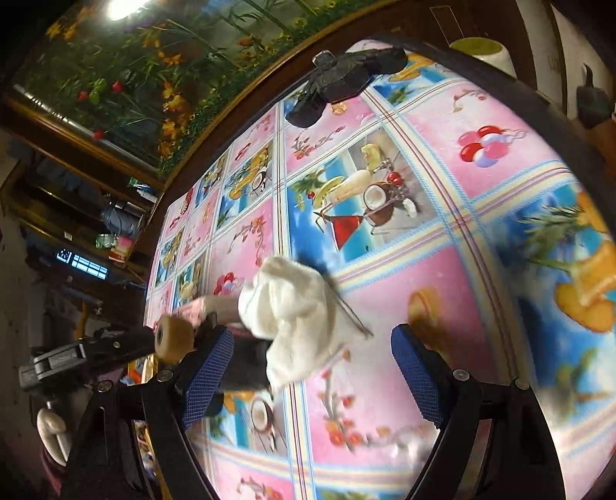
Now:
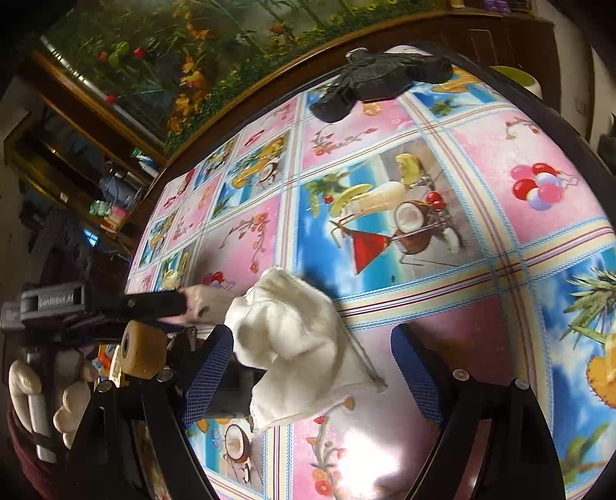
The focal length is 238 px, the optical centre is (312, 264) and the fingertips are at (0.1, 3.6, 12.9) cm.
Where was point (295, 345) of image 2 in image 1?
[294, 311]
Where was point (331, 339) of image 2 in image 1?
[323, 303]
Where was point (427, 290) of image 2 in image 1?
[394, 252]
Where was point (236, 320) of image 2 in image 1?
[246, 302]
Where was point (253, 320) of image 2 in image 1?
[259, 298]
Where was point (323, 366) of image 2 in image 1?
[320, 326]
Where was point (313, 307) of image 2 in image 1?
[305, 279]
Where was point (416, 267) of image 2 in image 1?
[384, 235]
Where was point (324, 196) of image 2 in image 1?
[307, 193]
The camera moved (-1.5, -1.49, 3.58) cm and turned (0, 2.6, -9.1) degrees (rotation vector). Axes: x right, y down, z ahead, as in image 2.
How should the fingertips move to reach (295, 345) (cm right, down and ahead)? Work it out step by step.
Match in image 1: (294, 311)
Lens distortion: too large to triangulate
Depth by eye ≈ 11.9 cm
Right of the camera ≈ -0.9 cm
Down from the camera ≈ 4.2 cm
From the fingertips = (right, down, depth) - fingertips = (-0.9, 4.2, 11.9) - (0.1, 3.6, 12.9) = (-1.0, 0.6, -1.0) cm
If I closed now, would that point be between the fingertips? yes
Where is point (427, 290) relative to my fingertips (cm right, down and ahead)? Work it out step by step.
Match in image 1: (394, 252)
Lens distortion: too large to triangulate
Depth by eye ≈ 12.3 cm
Right of the camera ≈ 6.5 cm
Down from the camera ≈ 1.5 cm
From the fingertips = (right, down, depth) - fingertips = (6.5, 1.5, 12.3) - (0.1, 3.6, 12.9) = (6.4, -2.1, -0.6) cm
If I closed now, would that point be between the fingertips? no
